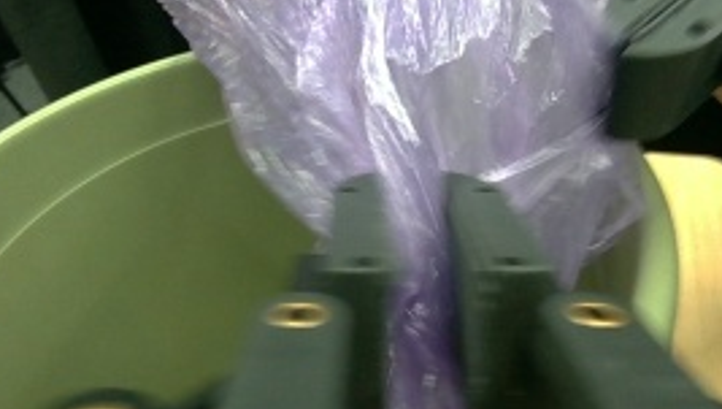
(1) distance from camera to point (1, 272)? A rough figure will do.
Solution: It's 20cm away.
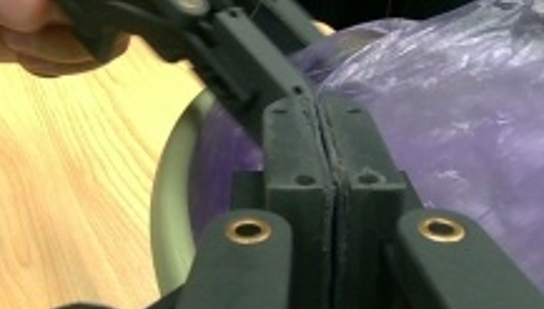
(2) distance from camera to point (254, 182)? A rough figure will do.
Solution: It's 9cm away.
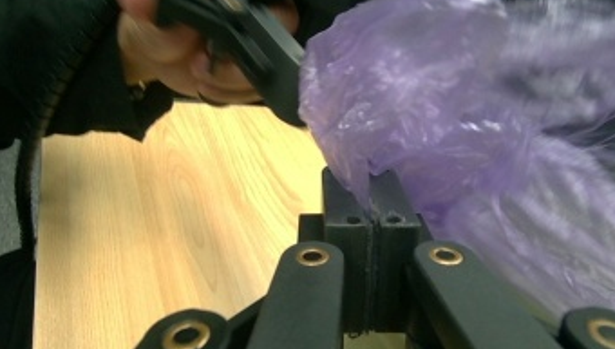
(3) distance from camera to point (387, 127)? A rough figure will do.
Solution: It's 9cm away.
